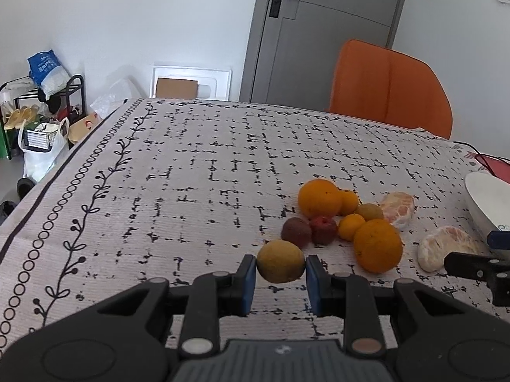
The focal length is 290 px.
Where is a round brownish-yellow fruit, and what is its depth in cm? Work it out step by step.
Location: (280, 259)
Opposite edges: (280, 240), (280, 283)
Span in pixels = 283 - 240 = 43 px
Physical span ≈ 2.3 cm
Depth = focal length × physical span / span in pixels = 290 × 2.3 / 43 = 15.5 cm
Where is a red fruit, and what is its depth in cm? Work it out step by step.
Location: (323, 226)
Opposite edges: (322, 215), (326, 244)
Span in pixels = √((326 - 322)² + (244 - 215)²) = 29 px
Physical span ≈ 2.4 cm
Depth = focal length × physical span / span in pixels = 290 × 2.4 / 29 = 24.0 cm
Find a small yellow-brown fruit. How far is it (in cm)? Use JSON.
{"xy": [370, 212], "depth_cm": 25.6}
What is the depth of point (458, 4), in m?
0.986
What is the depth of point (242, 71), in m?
1.563
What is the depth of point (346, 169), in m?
0.349
